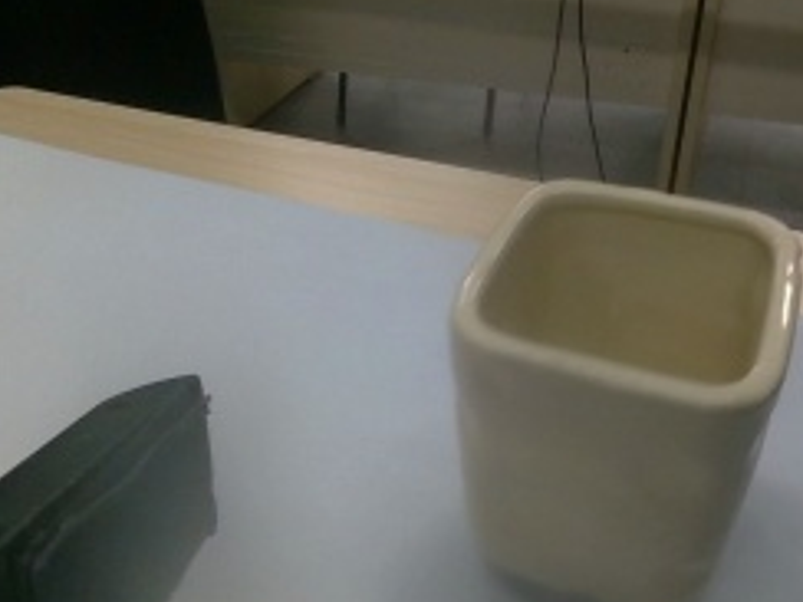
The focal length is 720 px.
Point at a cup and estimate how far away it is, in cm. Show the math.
Pixel: (623, 310)
Edges: (538, 585), (667, 198)
Span in the image = √((667 − 538)² + (585 − 198)²) = 408 px
Actual span ≈ 12.7 cm
Depth = focal length × actual span / span in the image = 720 × 12.7 / 408 = 22.4 cm
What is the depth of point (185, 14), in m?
1.215
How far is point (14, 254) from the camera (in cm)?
39.2
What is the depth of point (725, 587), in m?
0.236
